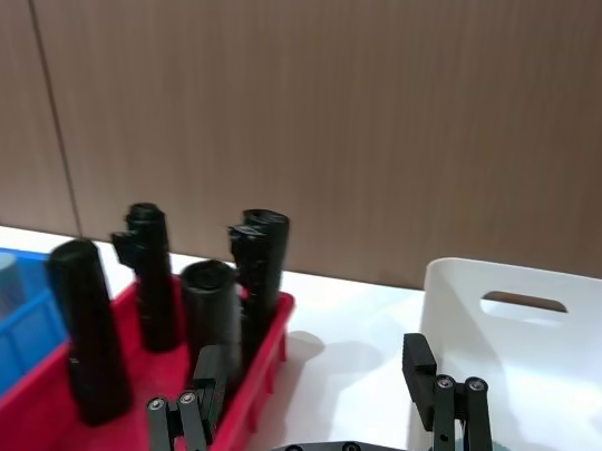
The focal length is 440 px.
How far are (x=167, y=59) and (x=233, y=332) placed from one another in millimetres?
400

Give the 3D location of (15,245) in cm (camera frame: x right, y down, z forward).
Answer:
(-45.9, 3.2, 70.2)

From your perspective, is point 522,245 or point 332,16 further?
point 522,245

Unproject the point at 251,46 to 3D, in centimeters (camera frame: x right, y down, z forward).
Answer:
(-6.0, -21.8, 52.6)

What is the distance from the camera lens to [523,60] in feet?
1.488

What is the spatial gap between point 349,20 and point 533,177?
10.86 inches

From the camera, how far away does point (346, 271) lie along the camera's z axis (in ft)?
2.036

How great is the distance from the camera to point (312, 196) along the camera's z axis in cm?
58.6

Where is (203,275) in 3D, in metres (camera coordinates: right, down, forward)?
(-0.069, 0.036, 0.313)

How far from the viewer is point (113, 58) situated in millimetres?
581

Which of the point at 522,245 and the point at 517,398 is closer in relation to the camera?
the point at 517,398

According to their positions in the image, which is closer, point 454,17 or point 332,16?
point 454,17

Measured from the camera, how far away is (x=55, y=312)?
0.468m

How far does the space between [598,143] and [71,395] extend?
0.573m

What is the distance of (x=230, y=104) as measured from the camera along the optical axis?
56.3 centimetres

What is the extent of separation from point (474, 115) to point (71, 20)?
528 mm

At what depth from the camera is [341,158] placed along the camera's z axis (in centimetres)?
55.4

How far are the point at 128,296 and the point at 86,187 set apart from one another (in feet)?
1.003

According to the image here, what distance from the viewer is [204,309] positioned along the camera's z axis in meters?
0.297

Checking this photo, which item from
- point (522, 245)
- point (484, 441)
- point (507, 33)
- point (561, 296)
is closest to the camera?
point (484, 441)

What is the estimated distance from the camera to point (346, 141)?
543 mm

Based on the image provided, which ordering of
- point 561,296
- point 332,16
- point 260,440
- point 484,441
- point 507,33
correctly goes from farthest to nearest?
point 332,16
point 507,33
point 561,296
point 260,440
point 484,441

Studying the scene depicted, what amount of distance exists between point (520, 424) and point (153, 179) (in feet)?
1.779
